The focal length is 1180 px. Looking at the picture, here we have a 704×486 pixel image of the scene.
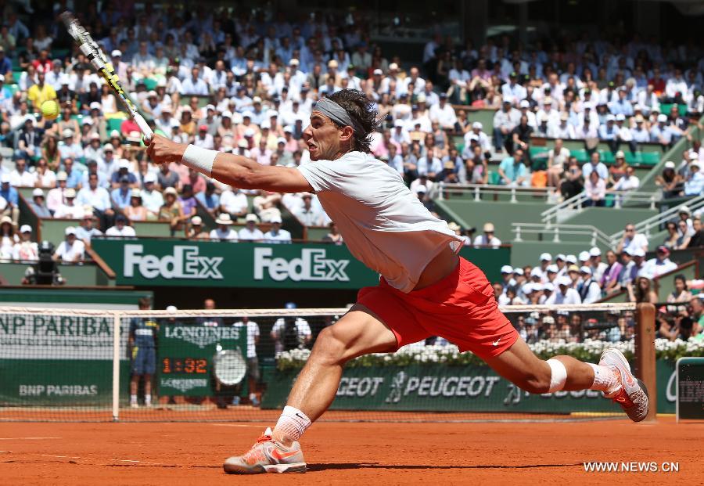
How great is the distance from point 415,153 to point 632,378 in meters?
16.5

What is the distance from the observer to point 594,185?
963 inches

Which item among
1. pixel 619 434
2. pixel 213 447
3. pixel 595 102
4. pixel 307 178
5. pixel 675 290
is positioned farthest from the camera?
pixel 595 102

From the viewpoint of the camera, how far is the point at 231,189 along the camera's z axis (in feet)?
70.8

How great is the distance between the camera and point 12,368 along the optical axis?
16438 millimetres

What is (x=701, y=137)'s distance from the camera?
27172 millimetres

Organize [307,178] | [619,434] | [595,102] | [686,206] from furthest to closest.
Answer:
[595,102]
[686,206]
[619,434]
[307,178]

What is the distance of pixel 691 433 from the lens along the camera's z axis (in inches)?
441

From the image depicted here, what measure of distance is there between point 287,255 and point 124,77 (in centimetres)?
640

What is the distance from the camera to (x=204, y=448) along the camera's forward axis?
30.2 feet

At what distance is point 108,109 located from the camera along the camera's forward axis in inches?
915

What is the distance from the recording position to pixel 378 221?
6.67 metres

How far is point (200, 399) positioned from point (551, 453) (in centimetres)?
890

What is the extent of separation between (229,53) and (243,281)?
8207mm

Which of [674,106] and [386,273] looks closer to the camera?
[386,273]

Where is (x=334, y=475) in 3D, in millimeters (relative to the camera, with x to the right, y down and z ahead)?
(-98, 1296, 6586)

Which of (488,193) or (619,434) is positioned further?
(488,193)

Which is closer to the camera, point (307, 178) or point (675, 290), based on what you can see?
point (307, 178)

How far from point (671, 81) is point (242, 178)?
2562cm

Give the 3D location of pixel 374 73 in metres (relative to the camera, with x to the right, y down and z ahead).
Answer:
(0.50, -3.82, 26.56)

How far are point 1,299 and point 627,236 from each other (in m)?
11.4

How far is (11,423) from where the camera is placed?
1469 cm

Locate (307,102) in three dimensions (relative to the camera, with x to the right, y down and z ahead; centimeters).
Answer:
(-94, -297, 2502)
